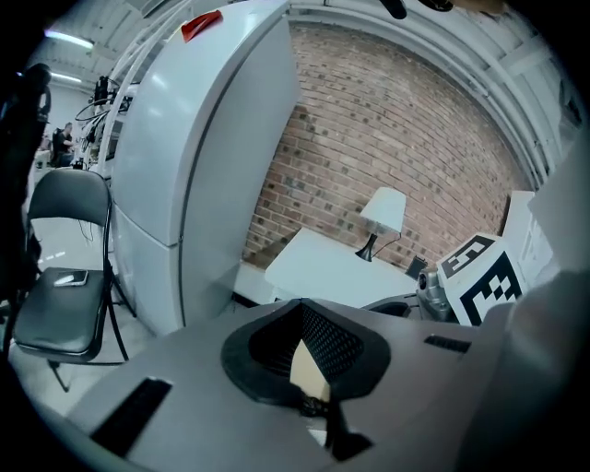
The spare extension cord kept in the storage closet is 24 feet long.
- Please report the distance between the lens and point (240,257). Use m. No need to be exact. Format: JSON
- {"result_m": 0.85}
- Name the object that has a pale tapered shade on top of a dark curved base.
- It is a table lamp.
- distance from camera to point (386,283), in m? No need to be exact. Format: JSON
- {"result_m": 0.46}
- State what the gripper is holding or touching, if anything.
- Nothing that can be seen.
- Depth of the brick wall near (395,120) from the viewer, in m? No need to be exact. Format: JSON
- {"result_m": 0.61}
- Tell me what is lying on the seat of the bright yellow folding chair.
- The chair is black, not yellow; a phone-like object is on it.
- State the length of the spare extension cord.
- The spare extension cord is 24 feet long.
